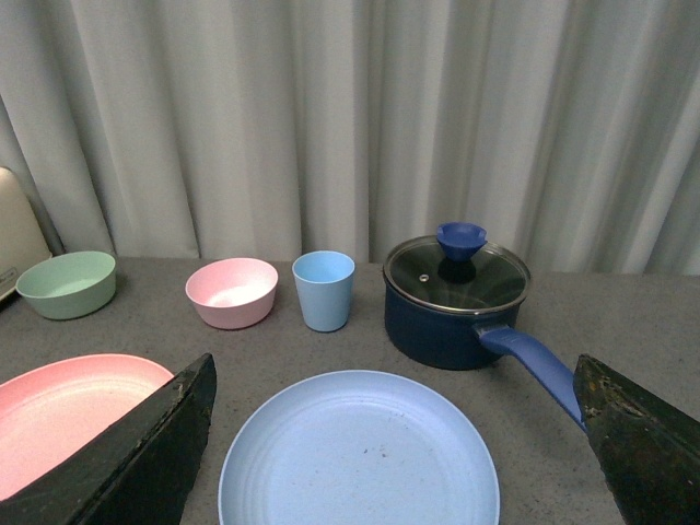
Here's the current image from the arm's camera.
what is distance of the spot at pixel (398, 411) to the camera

0.439 m.

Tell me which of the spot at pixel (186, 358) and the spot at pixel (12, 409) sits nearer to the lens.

The spot at pixel (12, 409).

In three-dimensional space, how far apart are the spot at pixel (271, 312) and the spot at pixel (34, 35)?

0.461 m.

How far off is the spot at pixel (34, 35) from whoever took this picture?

0.544 m.

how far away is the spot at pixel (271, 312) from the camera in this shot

0.599 m.

